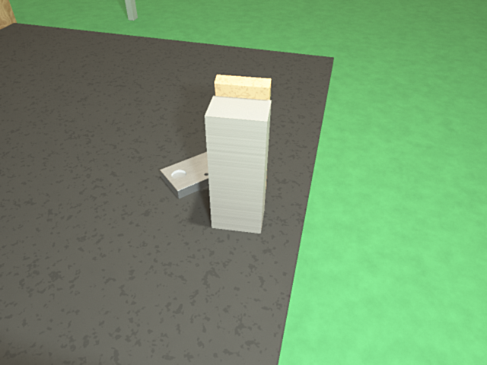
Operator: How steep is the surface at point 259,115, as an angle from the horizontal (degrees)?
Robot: 0
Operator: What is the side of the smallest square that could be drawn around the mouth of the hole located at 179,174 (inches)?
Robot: 1.1
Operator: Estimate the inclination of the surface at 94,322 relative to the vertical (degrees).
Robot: 90
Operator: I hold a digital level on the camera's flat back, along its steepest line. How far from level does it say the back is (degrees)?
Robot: 49
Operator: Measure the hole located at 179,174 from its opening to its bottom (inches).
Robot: 0.2
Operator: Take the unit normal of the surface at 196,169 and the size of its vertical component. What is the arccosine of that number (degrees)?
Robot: 0
